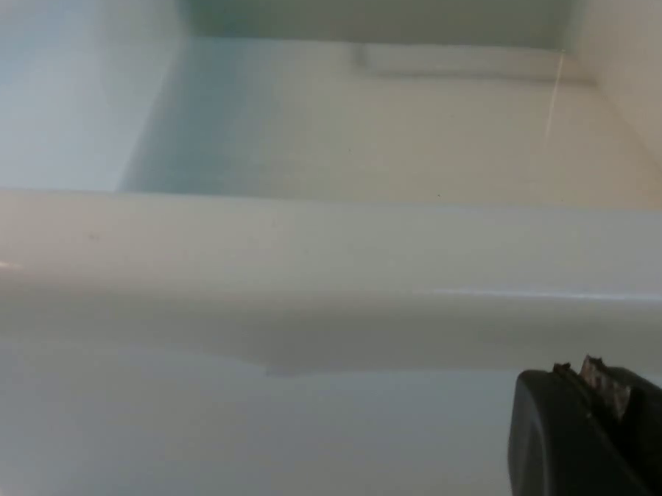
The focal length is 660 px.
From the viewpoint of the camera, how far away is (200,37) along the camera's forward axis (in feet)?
1.856

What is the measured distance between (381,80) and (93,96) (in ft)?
0.837

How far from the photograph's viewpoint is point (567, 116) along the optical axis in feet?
1.634

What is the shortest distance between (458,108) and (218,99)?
0.582ft

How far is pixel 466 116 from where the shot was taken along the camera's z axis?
48.8 cm

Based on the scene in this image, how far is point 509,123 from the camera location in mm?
485

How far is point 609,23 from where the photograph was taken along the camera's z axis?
50.9 centimetres

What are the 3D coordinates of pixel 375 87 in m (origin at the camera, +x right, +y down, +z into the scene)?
(0.034, -0.124, 0.515)

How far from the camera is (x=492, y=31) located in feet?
1.906

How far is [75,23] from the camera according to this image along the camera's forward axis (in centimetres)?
31.0

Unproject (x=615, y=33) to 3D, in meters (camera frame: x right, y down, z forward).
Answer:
(0.211, -0.159, 0.500)

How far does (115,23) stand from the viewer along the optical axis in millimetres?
375

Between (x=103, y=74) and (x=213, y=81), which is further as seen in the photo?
(x=213, y=81)

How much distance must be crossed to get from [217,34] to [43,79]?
31.8 cm

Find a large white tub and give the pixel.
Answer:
(319, 273)

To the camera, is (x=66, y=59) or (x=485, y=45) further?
(x=485, y=45)

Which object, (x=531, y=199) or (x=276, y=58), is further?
(x=276, y=58)

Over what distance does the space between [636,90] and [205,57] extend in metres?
0.324
